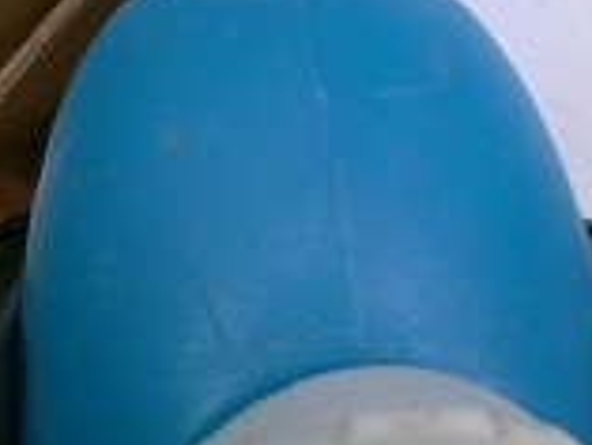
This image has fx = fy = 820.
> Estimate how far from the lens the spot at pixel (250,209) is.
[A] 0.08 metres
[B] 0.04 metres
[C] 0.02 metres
A
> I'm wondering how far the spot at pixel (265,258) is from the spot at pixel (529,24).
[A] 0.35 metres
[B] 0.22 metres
A
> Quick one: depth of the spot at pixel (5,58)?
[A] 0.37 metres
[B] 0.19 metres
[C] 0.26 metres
A
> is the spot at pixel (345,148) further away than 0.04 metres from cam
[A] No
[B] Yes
B
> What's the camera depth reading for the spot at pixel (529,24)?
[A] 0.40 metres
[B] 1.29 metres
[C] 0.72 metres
A
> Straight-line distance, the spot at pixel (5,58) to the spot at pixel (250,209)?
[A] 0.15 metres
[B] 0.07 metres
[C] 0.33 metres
C
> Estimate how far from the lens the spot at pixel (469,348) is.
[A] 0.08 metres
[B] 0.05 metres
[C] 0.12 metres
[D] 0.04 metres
A
